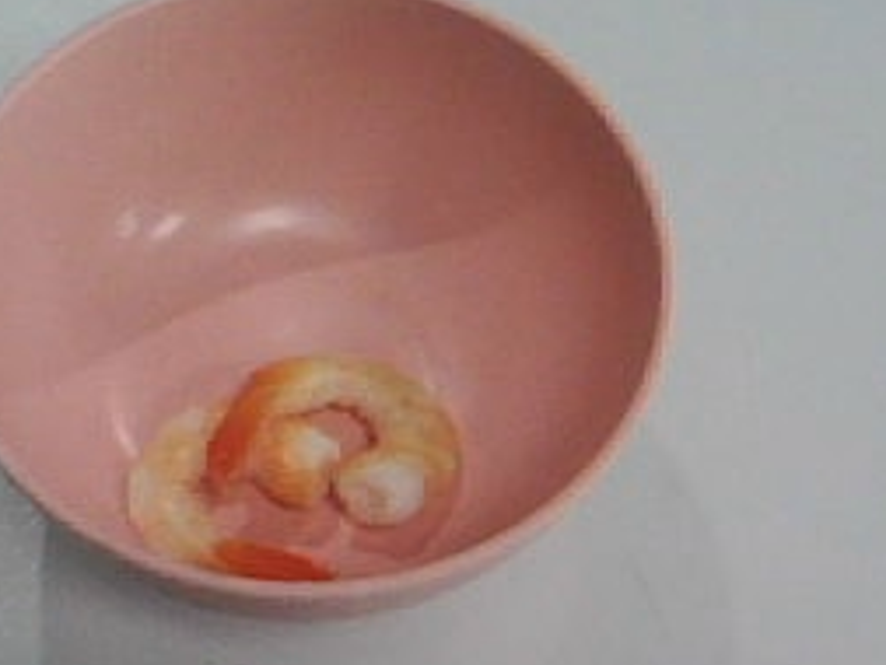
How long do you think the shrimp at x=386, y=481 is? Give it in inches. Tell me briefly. Approximately 1.8 in.
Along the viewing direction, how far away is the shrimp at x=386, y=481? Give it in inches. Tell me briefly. Somewhere near 12.9 in.
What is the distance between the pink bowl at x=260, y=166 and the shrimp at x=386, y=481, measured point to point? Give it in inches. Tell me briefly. 3.0 in or so.
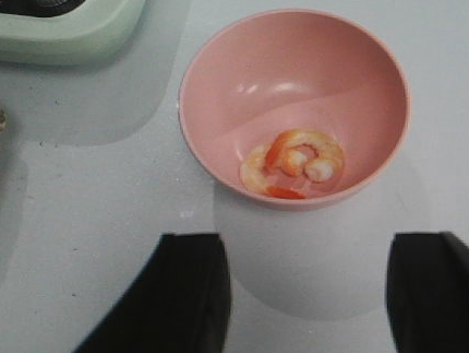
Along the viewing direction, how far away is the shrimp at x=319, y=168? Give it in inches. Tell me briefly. Somewhere near 12.9 in.
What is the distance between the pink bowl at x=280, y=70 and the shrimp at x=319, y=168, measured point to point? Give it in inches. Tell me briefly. 3.0 in or so.
